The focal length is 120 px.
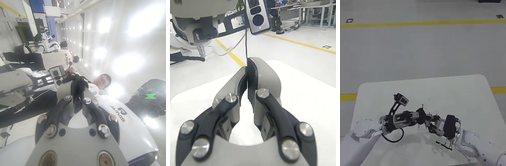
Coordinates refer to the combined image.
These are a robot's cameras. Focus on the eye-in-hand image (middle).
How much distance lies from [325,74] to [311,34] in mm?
1818

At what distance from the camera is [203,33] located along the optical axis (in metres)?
0.119

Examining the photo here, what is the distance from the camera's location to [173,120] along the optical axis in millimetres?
424

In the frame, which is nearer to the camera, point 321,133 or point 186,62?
point 321,133

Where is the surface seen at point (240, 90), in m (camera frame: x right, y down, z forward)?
(-0.011, 0.005, 0.102)

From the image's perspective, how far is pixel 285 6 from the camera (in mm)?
3374

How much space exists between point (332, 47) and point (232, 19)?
2634 mm

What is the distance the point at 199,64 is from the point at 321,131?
8.290ft

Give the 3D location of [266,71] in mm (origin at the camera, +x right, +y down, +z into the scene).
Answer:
(11, -11, 104)

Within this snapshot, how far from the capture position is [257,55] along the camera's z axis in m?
2.414

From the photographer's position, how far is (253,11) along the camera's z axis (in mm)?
173

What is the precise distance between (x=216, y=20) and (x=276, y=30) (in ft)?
12.915

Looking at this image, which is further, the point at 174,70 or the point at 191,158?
the point at 174,70

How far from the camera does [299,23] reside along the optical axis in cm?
355.4

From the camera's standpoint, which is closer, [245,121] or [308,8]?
[245,121]

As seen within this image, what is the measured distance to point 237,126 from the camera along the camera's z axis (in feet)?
1.278

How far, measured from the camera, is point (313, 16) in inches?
141.73
